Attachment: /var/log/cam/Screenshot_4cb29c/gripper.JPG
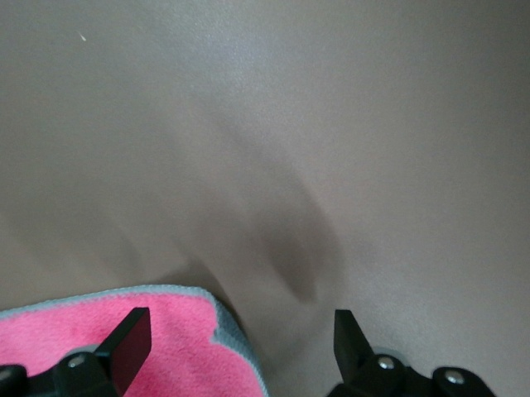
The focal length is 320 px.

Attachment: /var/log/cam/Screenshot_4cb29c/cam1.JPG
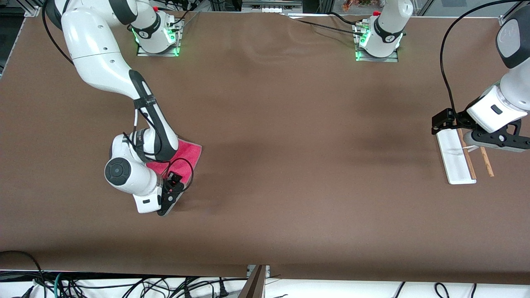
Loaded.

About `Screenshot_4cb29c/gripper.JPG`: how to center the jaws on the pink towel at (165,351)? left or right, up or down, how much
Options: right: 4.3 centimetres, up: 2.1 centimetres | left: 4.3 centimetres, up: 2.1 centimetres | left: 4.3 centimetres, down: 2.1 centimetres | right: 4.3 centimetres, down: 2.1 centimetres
left: 4.3 centimetres, down: 2.1 centimetres
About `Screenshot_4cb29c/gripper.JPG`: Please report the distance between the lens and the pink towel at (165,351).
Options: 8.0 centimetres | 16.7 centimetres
16.7 centimetres
